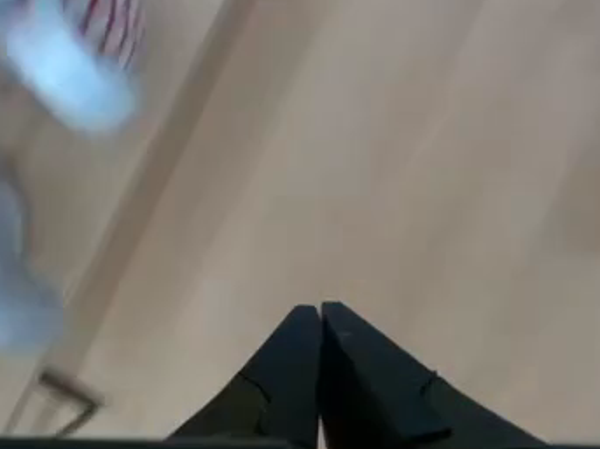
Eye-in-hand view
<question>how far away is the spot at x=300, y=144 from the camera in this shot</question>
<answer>Approximately 397 millimeters.</answer>
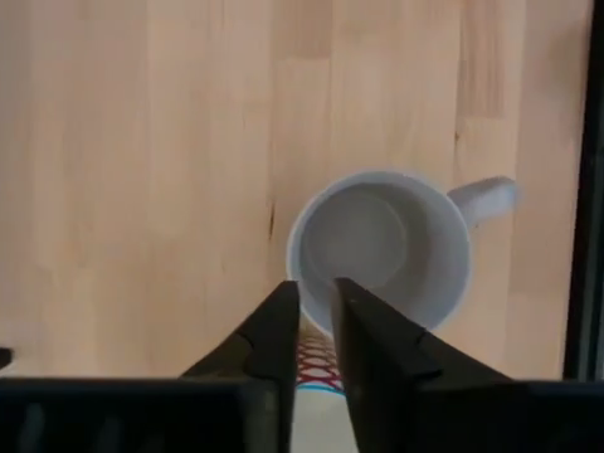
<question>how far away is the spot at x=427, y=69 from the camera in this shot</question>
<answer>Approximately 320 millimeters.</answer>
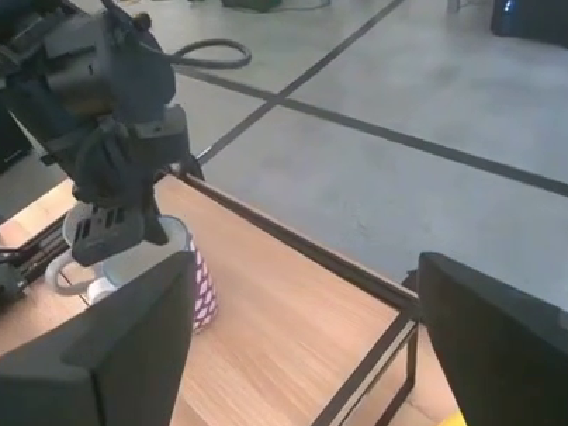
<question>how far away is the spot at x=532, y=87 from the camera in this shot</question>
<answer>Approximately 2206 millimeters.</answer>
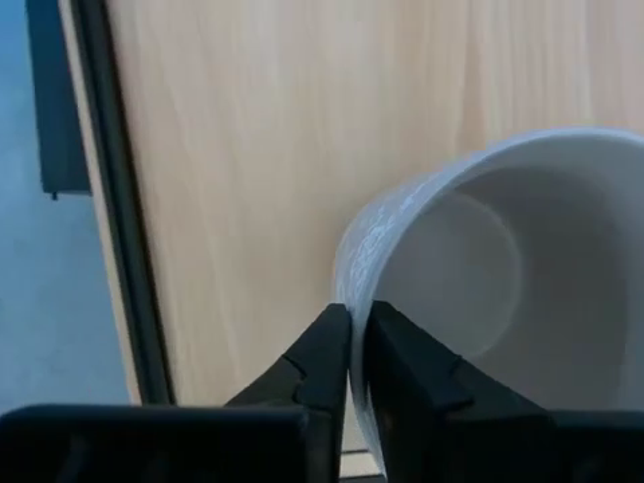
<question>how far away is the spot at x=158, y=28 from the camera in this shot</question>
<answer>Approximately 191 millimeters.</answer>
